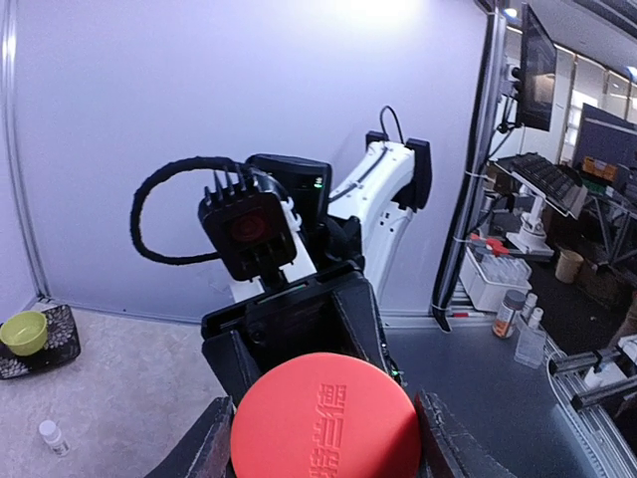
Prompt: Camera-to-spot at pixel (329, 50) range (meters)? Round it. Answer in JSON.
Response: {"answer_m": 0.57}

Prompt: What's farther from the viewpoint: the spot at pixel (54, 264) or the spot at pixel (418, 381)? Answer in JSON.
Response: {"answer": "spot at pixel (54, 264)"}

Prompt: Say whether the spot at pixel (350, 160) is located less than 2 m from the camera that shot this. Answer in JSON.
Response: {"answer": true}

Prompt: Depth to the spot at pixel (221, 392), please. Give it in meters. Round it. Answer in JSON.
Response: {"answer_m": 0.55}

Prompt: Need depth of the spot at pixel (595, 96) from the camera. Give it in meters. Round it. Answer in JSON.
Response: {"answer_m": 3.27}

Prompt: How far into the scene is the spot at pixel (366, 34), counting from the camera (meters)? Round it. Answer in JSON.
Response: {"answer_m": 0.56}

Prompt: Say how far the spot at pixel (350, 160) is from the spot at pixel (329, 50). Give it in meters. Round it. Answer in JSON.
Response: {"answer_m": 0.21}

